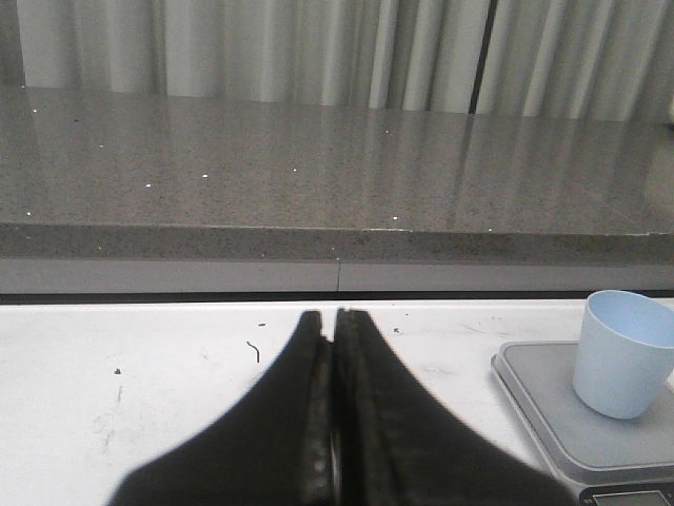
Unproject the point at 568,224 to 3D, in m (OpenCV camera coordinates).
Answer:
(0.282, -0.007, 0.637)

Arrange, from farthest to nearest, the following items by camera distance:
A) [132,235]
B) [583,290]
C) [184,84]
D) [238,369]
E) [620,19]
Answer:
[620,19], [184,84], [583,290], [132,235], [238,369]

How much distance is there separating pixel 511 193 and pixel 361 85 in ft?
1.87

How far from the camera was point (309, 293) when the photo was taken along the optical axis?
0.62 meters

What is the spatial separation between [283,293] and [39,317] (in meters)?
0.26

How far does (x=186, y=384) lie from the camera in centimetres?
47.2

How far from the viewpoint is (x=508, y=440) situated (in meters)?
0.44

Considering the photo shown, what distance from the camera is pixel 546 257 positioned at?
0.62 m

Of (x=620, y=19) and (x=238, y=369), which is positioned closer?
(x=238, y=369)

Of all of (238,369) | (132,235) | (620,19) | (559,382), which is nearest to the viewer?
(559,382)

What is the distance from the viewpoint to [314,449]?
69 millimetres

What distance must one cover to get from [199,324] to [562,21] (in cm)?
104.7

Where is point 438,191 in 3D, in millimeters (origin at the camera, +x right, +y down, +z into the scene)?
(139, -53, 711)

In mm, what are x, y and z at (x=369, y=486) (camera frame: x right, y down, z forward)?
(4, 32, 66)

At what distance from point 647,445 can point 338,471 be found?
0.41 meters

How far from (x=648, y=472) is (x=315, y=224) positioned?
1.219 ft

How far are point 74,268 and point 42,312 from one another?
5.6 centimetres

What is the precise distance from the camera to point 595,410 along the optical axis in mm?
426

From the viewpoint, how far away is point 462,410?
468 millimetres

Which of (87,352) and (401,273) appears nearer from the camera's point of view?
(87,352)

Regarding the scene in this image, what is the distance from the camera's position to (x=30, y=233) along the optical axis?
53.1cm

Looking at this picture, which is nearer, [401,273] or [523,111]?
[401,273]

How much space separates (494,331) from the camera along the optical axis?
58.5cm
